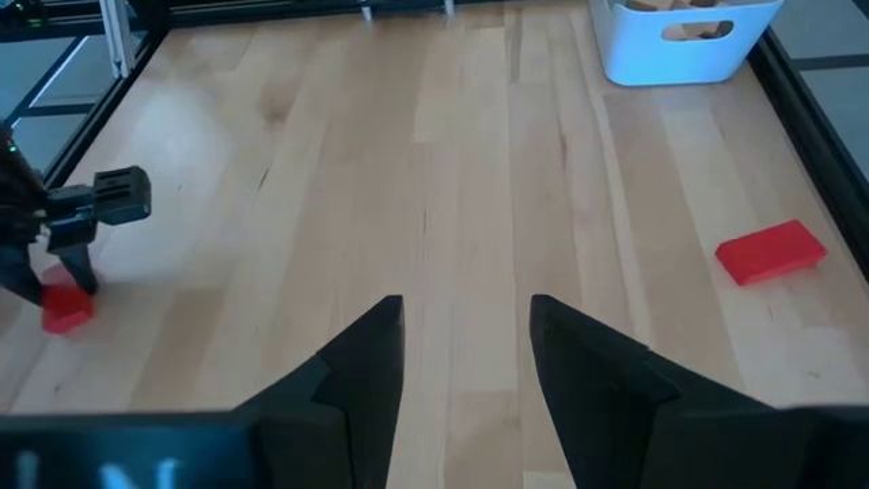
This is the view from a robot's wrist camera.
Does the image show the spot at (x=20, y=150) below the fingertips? no
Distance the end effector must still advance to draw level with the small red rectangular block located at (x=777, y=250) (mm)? 194
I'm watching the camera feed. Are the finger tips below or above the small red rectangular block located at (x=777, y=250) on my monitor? below
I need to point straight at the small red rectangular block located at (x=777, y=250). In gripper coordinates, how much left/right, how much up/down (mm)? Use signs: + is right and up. [235, -60]
